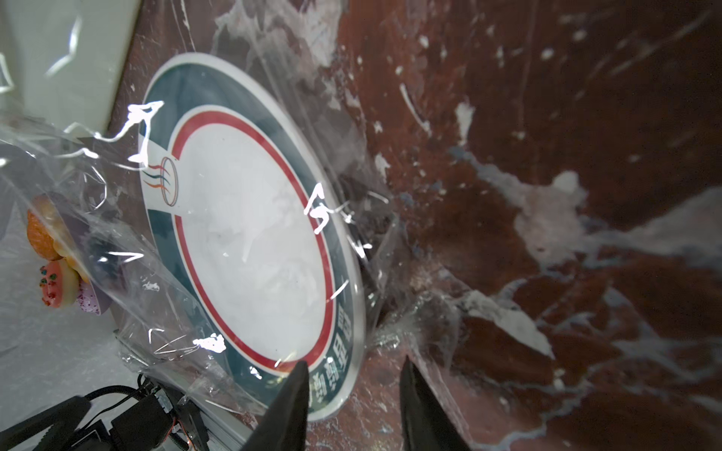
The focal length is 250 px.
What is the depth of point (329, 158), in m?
0.102
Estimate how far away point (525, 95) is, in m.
0.063
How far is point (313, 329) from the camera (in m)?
0.127
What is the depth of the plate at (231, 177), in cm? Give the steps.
Actual size ≈ 19.8 cm
Edge pixels: (169, 60), (335, 410)
Apparent size = √((335 - 169)² + (410 - 60)²) = 387 px
Depth = focal length × actual size / apparent size = 250 × 19.8 / 387 = 12.8 cm
